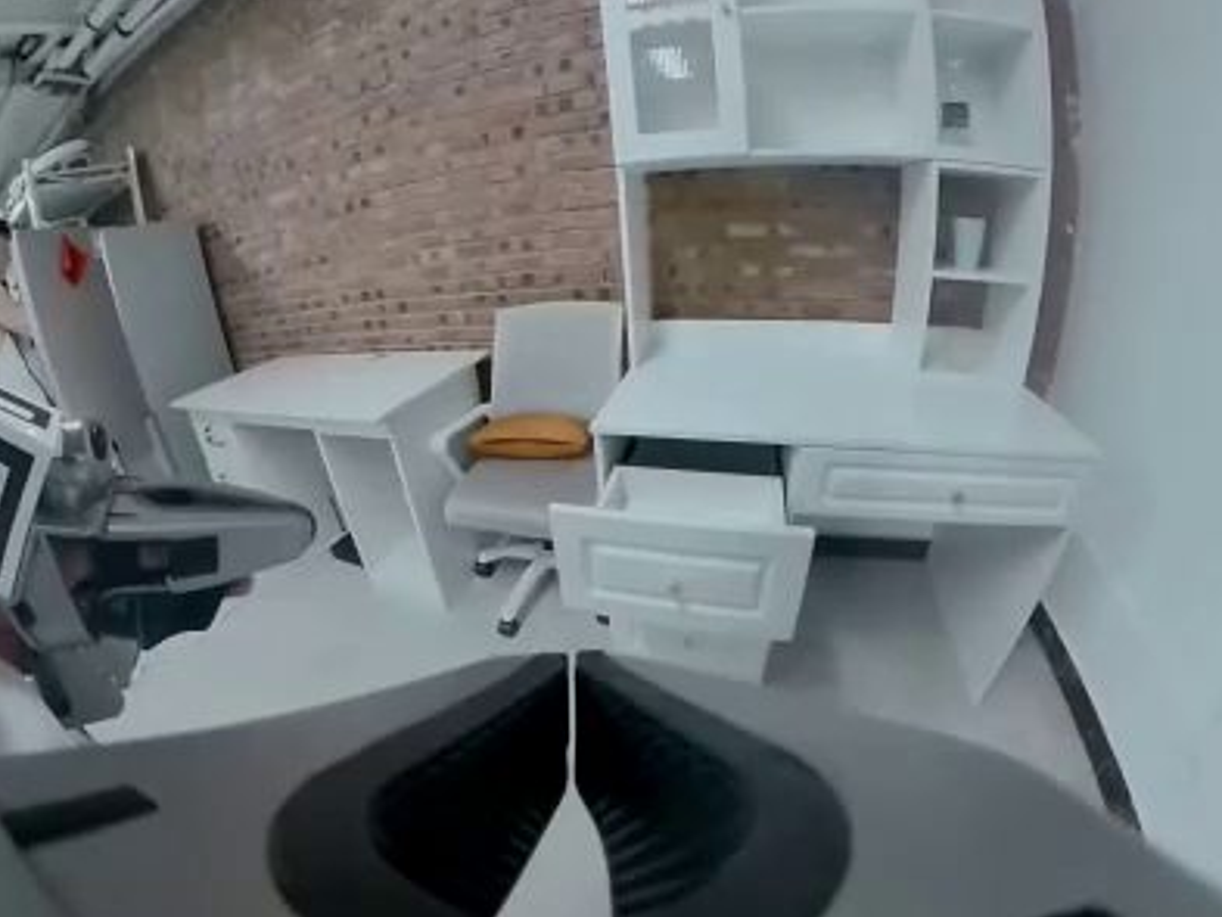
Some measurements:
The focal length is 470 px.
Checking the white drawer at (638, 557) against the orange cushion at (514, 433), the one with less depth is the white drawer.
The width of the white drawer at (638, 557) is 0.37 m.
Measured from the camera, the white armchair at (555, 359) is 1.48 m away.
